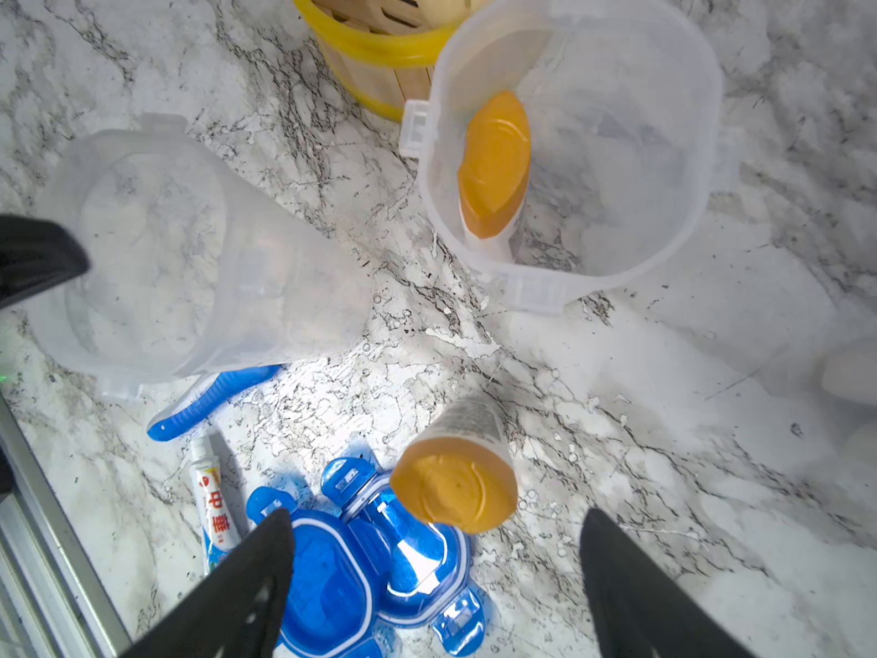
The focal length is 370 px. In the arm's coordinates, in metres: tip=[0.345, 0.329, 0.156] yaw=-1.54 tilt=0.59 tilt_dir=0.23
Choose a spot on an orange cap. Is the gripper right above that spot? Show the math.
Orange cap: at (453, 481)
Going straight down, the gripper lands at: (450, 504)
Gap right in the image ≈ 0.000 m
Gap up in the image ≈ 0.006 m
Image right, in the arm's axes = (cos(yaw), sin(yaw)) = (cos(-1.54), sin(-1.54)) = (0.031, -1.000)
Image up, in the arm's axes = (-sin(yaw), cos(yaw)) = (1.000, 0.031)
Move = gap right * image right + gap up * image up = 0.000 * (0.031, -1.000) + 0.006 * (1.000, 0.031) = (0.006, 0.000) m
New position = tip + move = (0.345, 0.329) + (0.006, 0.000) = (0.351, 0.329) m
Length of the move = sqrt(0.006^2 + 0.000^2) = 0.006 m
Lined up (within 0.02 m)? 0.006 < 0.02, so yes
